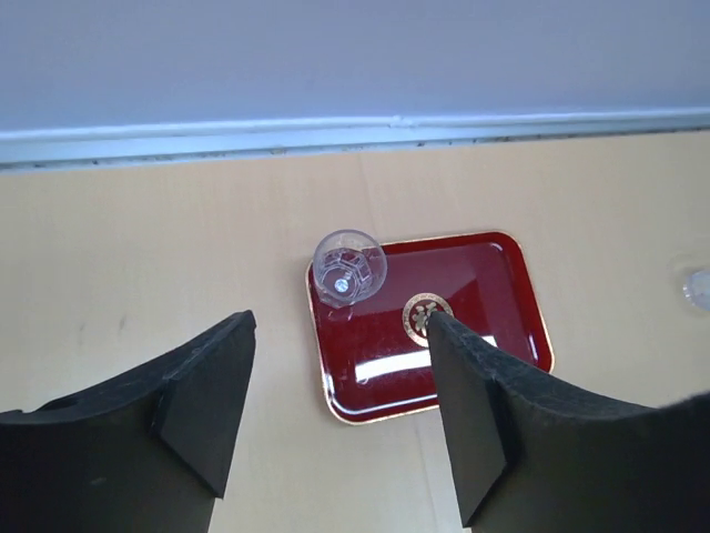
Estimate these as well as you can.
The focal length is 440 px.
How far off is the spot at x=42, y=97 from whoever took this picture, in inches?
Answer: 15.2 in.
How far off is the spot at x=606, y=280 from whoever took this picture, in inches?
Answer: 20.7 in.
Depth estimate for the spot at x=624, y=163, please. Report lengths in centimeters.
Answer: 59.1 cm.
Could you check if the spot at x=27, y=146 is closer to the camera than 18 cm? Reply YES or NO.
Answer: NO.
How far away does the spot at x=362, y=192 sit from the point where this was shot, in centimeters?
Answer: 49.6 cm.
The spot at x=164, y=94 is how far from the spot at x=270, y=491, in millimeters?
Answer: 379 mm.
